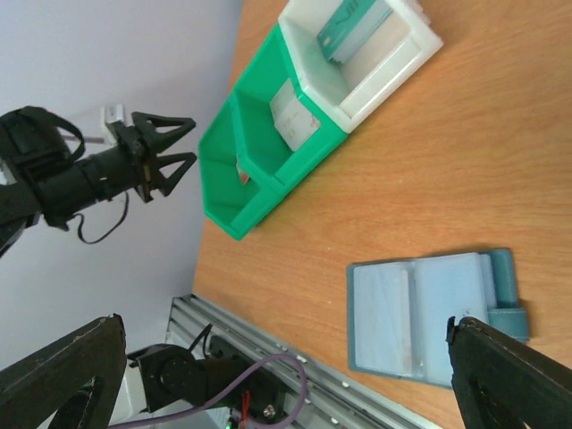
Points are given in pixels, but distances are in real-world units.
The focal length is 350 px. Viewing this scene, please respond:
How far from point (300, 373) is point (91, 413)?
359 mm

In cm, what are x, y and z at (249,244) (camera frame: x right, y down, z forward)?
(-5.2, 5.1, 55.1)

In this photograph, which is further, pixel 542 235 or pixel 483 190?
pixel 483 190

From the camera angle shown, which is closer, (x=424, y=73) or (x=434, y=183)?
(x=434, y=183)

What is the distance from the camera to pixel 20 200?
353 millimetres

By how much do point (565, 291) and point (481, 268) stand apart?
0.049 meters

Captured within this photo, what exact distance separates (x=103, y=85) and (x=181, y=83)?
0.515ft

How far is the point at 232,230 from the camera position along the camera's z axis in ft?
1.689

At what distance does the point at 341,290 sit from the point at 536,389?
323 millimetres

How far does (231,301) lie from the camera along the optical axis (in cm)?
56.4

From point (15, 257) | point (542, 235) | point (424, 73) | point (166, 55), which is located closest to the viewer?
point (542, 235)

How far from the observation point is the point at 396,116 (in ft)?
1.186

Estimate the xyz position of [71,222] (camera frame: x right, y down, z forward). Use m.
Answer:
(-0.386, 0.020, 0.636)

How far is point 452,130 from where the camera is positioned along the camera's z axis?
308mm

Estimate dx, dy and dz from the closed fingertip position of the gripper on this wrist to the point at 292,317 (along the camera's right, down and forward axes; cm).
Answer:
(1.1, 9.8, 34.3)

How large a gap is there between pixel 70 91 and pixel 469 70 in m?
0.639

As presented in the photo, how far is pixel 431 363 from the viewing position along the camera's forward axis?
0.274 meters

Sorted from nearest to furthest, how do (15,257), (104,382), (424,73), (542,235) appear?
(104,382) < (542,235) < (424,73) < (15,257)

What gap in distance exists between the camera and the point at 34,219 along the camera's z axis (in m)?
0.374

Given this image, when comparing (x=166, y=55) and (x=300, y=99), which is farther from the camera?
(x=166, y=55)

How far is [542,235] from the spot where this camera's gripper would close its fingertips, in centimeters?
23.0

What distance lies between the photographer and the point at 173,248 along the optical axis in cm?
74.9

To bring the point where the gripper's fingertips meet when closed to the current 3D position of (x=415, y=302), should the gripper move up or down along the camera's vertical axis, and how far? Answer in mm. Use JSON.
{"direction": "down", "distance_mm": 43}

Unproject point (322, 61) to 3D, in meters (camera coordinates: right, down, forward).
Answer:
(0.047, -0.181, 0.420)

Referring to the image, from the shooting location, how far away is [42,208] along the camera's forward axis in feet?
1.228

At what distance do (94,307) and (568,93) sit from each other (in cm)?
75.2

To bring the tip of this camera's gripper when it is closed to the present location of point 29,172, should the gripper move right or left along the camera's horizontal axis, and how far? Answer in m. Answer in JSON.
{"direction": "left", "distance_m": 0.270}
